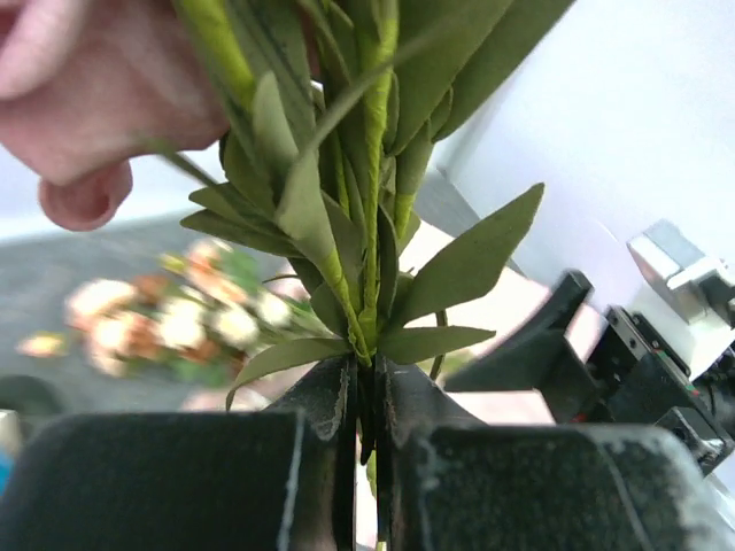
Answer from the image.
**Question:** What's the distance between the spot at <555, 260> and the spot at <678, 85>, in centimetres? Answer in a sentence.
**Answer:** I'd say 36.1 centimetres.

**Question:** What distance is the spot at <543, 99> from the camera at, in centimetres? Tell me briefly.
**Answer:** Around 84.7 centimetres.

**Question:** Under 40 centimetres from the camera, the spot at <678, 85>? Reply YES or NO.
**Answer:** NO

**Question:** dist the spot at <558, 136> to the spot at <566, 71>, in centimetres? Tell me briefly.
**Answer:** Roughly 11.1 centimetres in a straight line.

